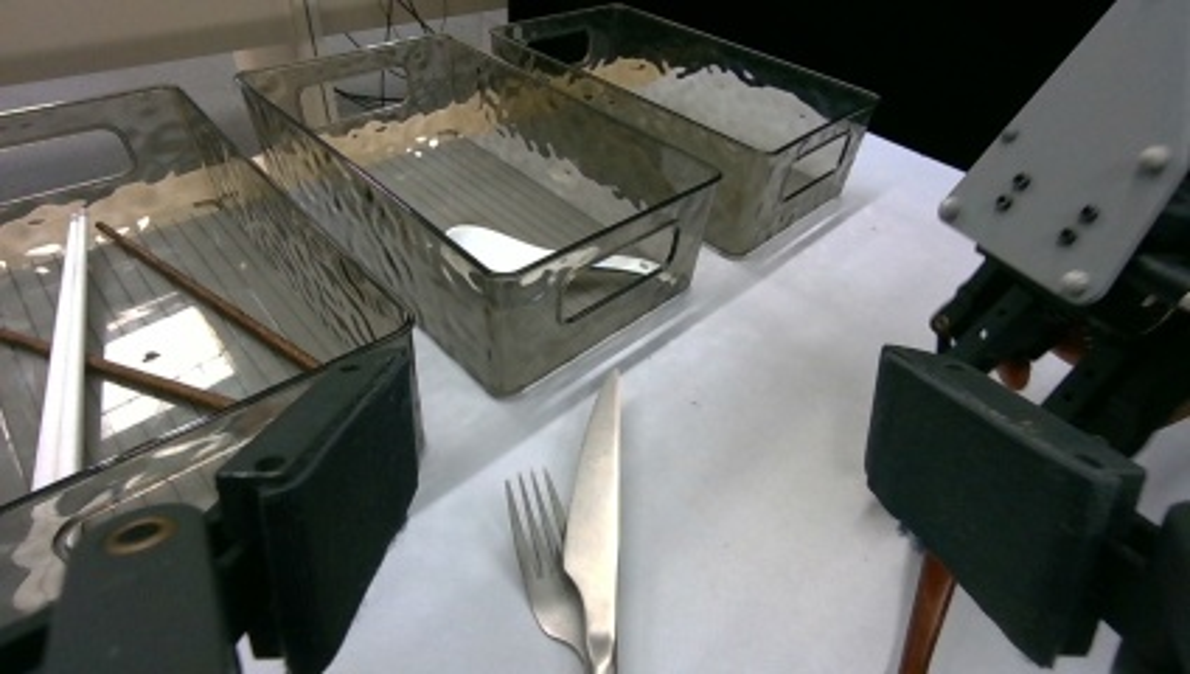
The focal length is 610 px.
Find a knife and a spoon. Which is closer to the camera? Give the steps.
Knife: pixel (593, 523), depth ≈ 23.6 cm
Spoon: pixel (498, 248), depth ≈ 35.3 cm
Depths: 23.6 < 35.3
Closer: knife
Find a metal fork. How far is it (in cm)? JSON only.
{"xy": [557, 602], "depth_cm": 22.5}
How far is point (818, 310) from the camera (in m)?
0.371
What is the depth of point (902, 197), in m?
0.484
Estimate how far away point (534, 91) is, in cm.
40.5
